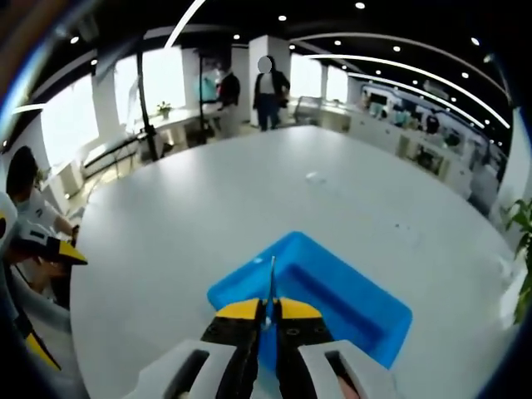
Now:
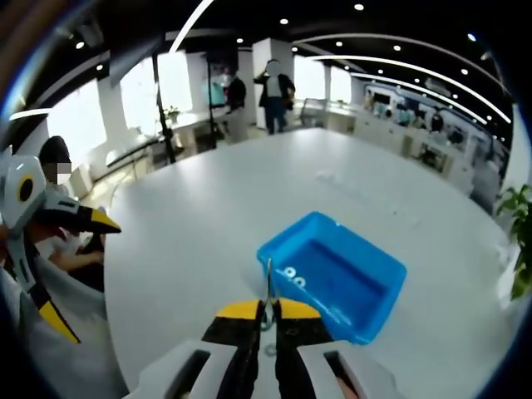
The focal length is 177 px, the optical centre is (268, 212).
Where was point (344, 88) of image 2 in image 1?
[340, 87]
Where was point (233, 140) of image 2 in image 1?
[223, 137]
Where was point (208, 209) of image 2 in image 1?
[174, 219]
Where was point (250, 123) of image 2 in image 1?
[243, 120]
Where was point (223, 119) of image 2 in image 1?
[214, 115]
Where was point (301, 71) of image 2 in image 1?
[298, 69]
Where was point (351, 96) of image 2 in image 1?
[347, 95]
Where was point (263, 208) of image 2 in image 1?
[237, 219]
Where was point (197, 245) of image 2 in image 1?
[157, 264]
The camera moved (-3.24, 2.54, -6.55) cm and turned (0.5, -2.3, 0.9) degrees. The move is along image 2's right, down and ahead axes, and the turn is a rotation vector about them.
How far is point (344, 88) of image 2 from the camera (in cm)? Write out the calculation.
Same point in image 1: (340, 87)
Lens distortion: too large to triangulate
Estimated depth ≈ 387.0 cm
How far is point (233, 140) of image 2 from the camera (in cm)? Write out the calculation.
Same point in image 1: (223, 137)
Lens distortion: too large to triangulate
Estimated depth ≈ 222.7 cm
